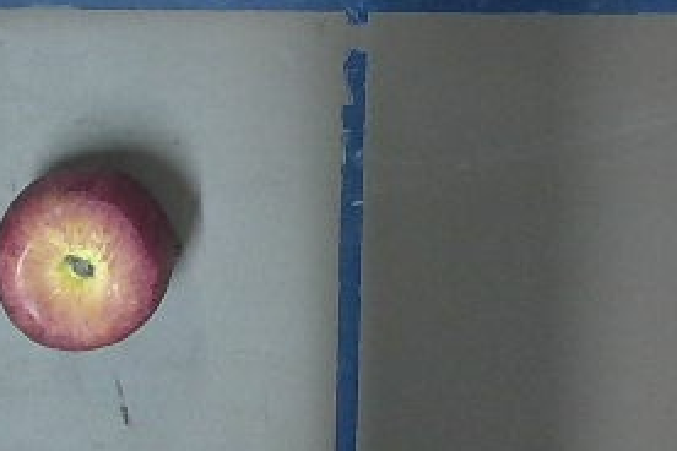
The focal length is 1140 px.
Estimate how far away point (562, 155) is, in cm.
50.3
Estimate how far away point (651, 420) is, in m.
0.522
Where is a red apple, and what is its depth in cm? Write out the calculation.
Position in the image: (84, 258)
Endpoints: (15, 324), (149, 191)
Apparent size = √((149 − 15)² + (324 − 191)²) = 189 px
Real size ≈ 7.7 cm
Depth = focal length × real size / apparent size = 1140 × 7.7 / 189 = 46.4 cm
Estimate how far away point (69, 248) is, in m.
0.454
